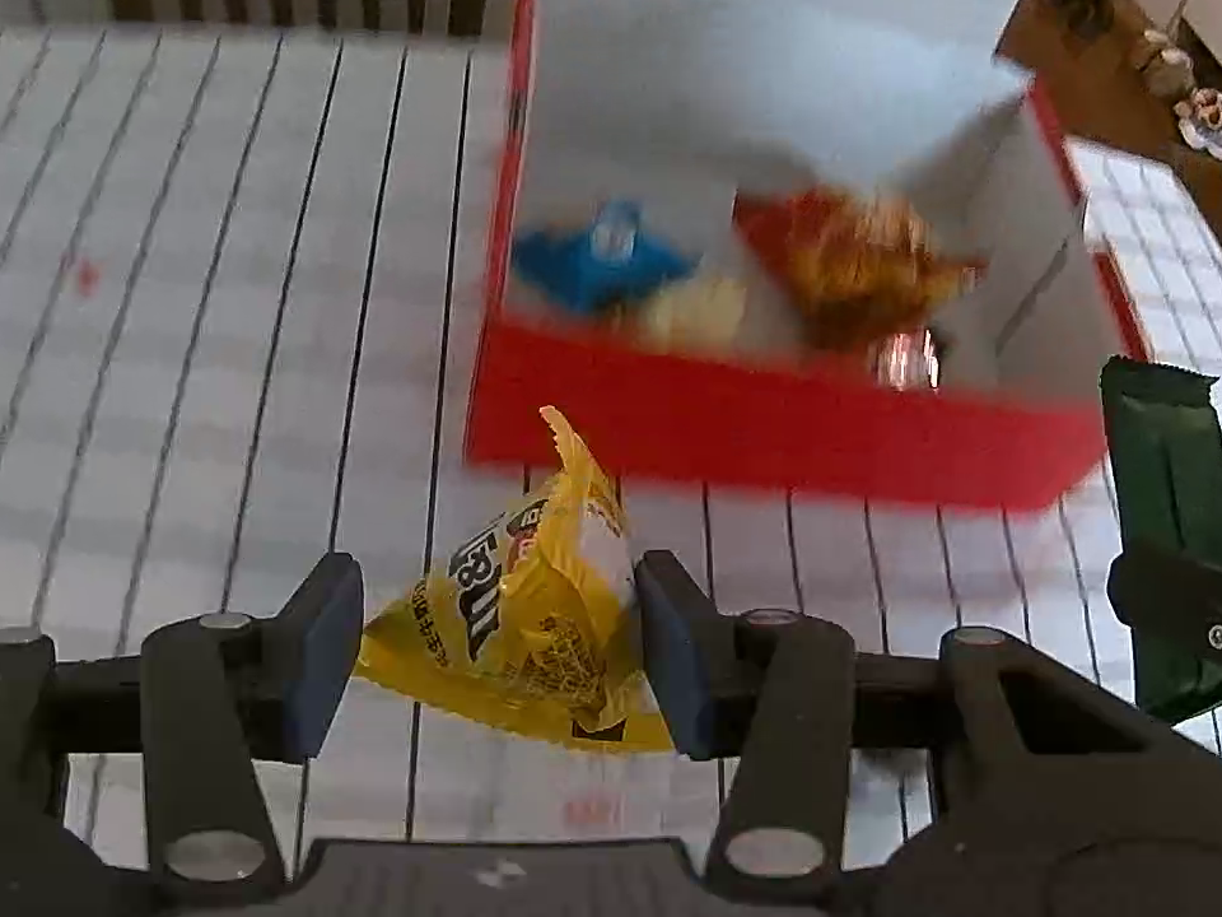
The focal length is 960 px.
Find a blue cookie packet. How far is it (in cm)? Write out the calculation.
Position in the image: (595, 265)
Edges: (589, 222), (620, 303)
Size in pixels = sqrt((620 - 589)^2 + (303 - 222)^2) = 87 px
True size ≈ 3.9 cm
Depth = focal length * true size / size in pixels = 960 * 3.9 / 87 = 43.0 cm
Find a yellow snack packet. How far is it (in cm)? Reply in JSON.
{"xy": [523, 639], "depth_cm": 13.4}
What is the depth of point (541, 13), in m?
0.446
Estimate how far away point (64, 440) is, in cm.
38.1
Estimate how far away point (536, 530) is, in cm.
13.8
